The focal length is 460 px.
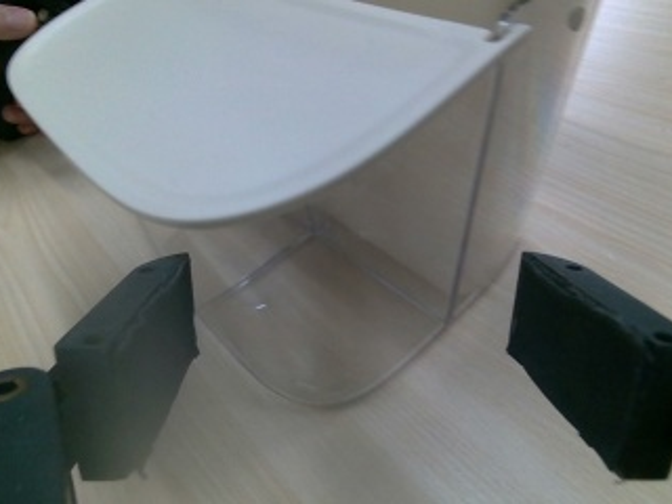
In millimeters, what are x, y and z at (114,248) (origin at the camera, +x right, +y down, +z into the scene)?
(-126, -2, 252)

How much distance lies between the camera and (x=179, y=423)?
0.178 meters

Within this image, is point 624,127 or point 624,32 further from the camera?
point 624,32

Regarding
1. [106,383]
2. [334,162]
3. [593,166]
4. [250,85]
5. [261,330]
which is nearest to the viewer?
[106,383]

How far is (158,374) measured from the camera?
79 mm

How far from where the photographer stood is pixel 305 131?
0.108 meters

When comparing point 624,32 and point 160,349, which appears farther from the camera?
point 624,32

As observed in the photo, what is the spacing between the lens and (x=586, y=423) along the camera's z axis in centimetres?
8.0

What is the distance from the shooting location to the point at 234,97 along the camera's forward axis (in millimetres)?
124

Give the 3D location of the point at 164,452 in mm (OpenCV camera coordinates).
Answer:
(-66, 77, 170)

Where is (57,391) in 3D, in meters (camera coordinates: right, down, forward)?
(-0.040, 0.020, 0.063)

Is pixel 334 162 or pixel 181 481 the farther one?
pixel 181 481

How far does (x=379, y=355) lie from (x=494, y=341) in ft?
0.159

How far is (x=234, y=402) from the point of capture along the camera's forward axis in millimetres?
183

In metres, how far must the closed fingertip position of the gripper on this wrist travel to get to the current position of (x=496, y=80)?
0.062

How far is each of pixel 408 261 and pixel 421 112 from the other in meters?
0.129

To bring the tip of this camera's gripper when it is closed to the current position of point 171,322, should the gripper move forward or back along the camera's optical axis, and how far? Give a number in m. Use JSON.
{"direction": "back", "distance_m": 0.030}

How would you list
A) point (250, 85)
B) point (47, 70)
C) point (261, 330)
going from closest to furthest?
point (250, 85), point (47, 70), point (261, 330)

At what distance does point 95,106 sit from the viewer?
5.30 inches

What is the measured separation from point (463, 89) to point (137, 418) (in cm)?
9.6

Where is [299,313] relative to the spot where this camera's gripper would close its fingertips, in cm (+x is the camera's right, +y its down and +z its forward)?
(-2.0, 2.0, 9.8)

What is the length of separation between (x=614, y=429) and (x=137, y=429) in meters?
0.076

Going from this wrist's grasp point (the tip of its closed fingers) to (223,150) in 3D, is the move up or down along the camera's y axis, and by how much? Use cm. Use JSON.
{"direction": "up", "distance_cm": 3.4}

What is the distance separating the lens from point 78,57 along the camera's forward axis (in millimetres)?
156

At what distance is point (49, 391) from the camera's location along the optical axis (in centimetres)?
6.0

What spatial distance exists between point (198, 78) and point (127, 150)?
0.032m

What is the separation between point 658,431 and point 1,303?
10.89 inches
